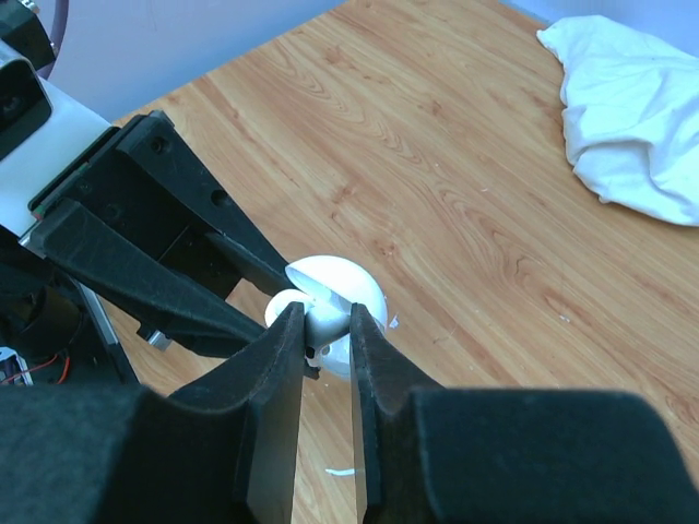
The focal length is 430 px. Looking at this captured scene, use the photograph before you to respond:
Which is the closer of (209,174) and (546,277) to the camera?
(209,174)

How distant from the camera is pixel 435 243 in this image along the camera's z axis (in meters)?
0.451

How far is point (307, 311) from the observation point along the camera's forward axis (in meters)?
0.153

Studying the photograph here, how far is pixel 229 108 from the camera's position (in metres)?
0.589

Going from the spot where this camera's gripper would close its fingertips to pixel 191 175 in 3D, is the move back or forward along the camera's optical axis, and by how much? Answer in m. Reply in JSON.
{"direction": "forward", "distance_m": 0.032}

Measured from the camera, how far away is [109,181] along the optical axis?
0.172 metres

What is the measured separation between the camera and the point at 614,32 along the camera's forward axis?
554mm

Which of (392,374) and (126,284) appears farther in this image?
(126,284)

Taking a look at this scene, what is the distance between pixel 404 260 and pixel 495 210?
0.389ft

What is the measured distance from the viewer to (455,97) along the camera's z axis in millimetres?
562

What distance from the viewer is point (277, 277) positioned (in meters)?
0.187

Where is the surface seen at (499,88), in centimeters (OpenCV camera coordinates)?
(20.4, -22.7, 56.3)

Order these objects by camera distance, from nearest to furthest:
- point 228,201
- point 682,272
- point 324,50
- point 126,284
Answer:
point 126,284, point 228,201, point 682,272, point 324,50

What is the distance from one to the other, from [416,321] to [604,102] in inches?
12.69

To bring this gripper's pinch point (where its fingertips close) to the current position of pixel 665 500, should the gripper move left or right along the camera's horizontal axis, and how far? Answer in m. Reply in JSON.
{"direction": "right", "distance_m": 0.029}

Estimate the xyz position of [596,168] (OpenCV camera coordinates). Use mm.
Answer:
(266, -96, 447)

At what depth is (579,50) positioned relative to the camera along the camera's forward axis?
0.557 m

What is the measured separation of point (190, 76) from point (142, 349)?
1.428 ft

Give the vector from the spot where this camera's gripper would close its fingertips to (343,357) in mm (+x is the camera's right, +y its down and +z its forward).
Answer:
(5, 18, 14)

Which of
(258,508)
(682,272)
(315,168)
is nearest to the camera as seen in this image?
(258,508)

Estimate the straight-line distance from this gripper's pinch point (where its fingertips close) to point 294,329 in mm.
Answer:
32

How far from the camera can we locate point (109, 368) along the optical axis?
40.0 centimetres

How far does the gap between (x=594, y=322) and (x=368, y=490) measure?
399 mm

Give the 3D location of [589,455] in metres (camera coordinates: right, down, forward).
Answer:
(0.018, 0.015, 0.031)

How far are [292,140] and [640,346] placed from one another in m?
0.440

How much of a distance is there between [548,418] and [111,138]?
0.624ft

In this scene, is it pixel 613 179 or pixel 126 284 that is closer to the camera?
pixel 126 284
